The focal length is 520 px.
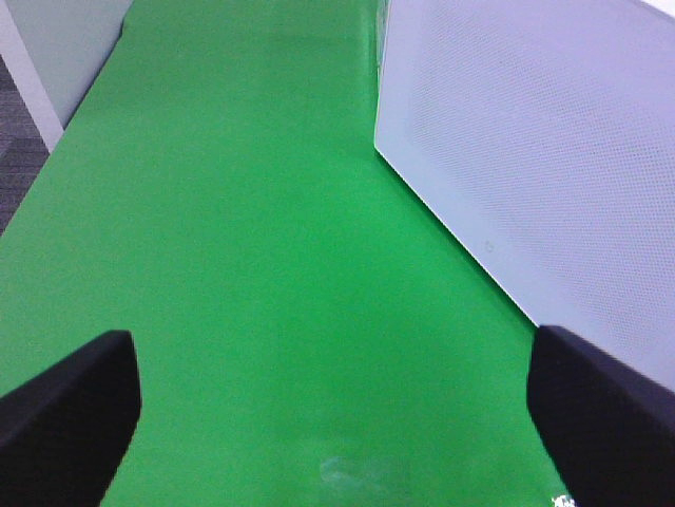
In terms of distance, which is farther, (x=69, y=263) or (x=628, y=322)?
(x=69, y=263)

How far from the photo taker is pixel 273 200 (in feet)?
1.661

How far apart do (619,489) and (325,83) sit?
1.963ft

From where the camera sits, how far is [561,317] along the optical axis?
1.233 ft

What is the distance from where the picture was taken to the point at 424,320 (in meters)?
0.417

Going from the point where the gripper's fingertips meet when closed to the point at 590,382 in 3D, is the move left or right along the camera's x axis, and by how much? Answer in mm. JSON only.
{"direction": "right", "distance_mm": 47}

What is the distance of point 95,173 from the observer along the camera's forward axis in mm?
528

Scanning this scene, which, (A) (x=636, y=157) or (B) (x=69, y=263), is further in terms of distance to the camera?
(B) (x=69, y=263)

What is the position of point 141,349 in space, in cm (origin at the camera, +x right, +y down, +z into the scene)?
(-14.7, 9.0, 39.8)

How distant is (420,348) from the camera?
0.401 m

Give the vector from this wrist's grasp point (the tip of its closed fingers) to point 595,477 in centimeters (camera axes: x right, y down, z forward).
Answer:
(4.8, 1.4, -2.4)

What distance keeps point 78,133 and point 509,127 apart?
0.456m

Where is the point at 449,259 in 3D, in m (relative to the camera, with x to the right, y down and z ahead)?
(0.101, 0.025, 0.459)

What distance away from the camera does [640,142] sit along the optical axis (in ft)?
0.894

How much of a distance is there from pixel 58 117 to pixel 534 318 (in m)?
0.556

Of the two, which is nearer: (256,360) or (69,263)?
(256,360)

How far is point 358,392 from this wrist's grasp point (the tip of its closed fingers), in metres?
0.270

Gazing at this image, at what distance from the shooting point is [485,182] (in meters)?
0.399

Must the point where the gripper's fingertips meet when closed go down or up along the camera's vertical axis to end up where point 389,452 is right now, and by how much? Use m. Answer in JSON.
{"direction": "down", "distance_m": 0.116}

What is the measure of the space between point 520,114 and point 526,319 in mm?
169

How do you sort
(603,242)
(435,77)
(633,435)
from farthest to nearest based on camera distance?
(435,77), (603,242), (633,435)

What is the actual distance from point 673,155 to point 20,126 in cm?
255.4

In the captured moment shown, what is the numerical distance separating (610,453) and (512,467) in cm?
28.5

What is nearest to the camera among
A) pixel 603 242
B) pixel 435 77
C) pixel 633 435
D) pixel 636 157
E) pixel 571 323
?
pixel 633 435

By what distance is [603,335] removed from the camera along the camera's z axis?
345 millimetres

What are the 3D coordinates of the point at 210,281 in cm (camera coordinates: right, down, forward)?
(-10.6, 4.3, 44.1)

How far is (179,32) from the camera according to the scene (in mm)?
723
